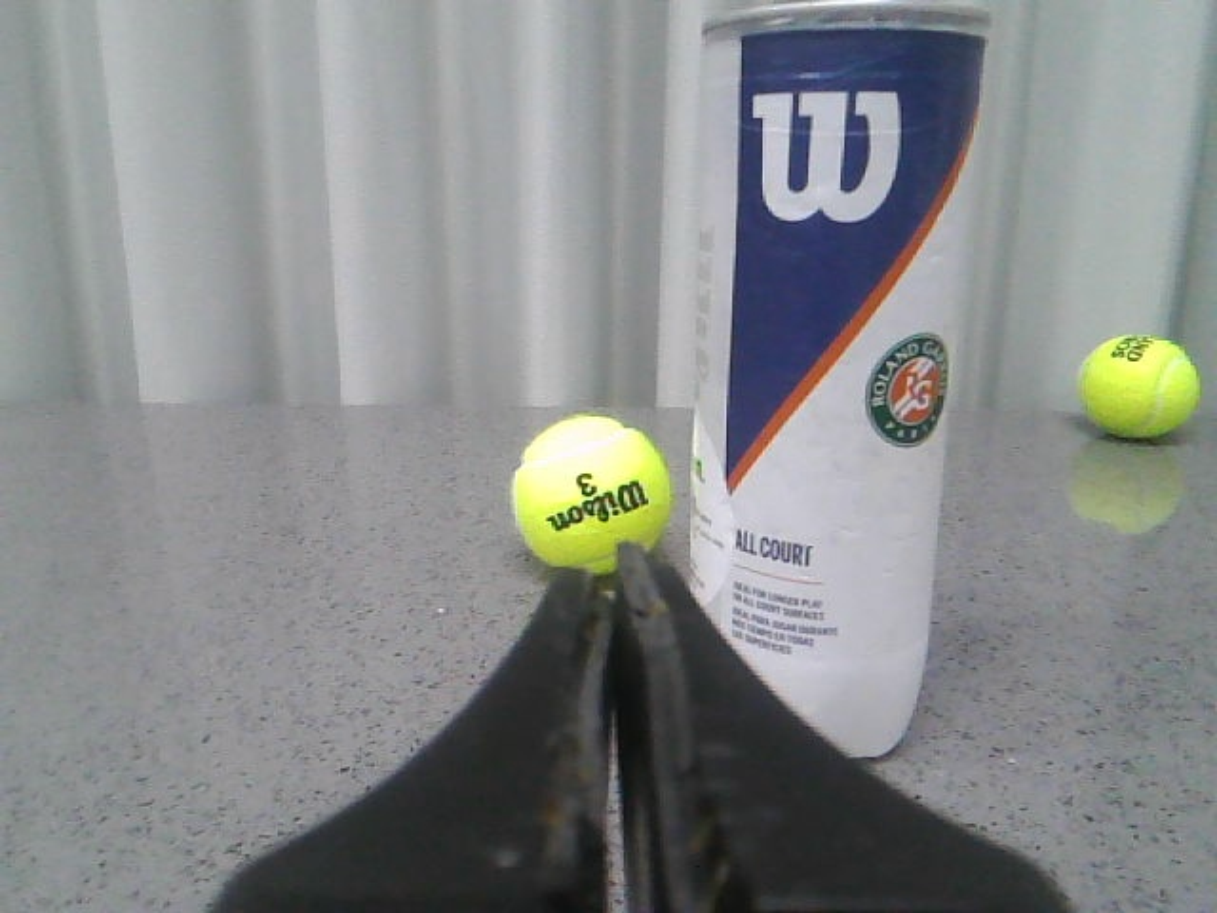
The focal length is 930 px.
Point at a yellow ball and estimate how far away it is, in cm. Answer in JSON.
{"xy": [590, 485], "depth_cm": 37.5}
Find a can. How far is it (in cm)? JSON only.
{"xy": [839, 105], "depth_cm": 22.5}
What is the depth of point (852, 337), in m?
0.238
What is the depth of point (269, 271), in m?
0.688
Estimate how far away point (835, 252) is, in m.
0.233
